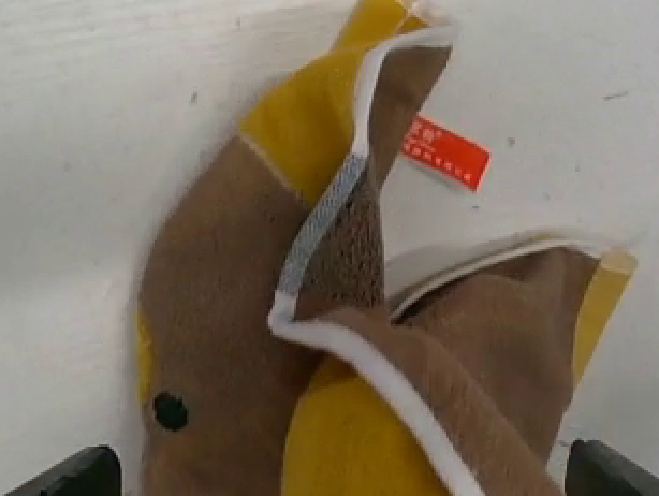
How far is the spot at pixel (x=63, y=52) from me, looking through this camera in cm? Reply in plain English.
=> Seen from the camera, the spot at pixel (x=63, y=52) lies at a depth of 25.9 cm.
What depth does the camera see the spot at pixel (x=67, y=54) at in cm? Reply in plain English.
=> From the lens, the spot at pixel (x=67, y=54) is about 25.9 cm away.
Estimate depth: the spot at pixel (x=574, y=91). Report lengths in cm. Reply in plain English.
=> From where the picture was taken, the spot at pixel (x=574, y=91) is about 31.2 cm away.
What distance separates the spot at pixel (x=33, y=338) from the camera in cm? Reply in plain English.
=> Measured from the camera, the spot at pixel (x=33, y=338) is 26.7 cm away.
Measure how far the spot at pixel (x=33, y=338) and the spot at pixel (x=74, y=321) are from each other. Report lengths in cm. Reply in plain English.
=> The actual distance between the spot at pixel (x=33, y=338) and the spot at pixel (x=74, y=321) is close to 1.3 cm.
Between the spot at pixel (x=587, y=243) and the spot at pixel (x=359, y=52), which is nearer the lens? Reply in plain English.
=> When the spot at pixel (x=359, y=52) and the spot at pixel (x=587, y=243) are compared by distance to the camera, the closer is the spot at pixel (x=359, y=52).
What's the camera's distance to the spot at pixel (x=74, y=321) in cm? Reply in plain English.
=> The z-distance from the camera to the spot at pixel (x=74, y=321) is 27.0 cm.
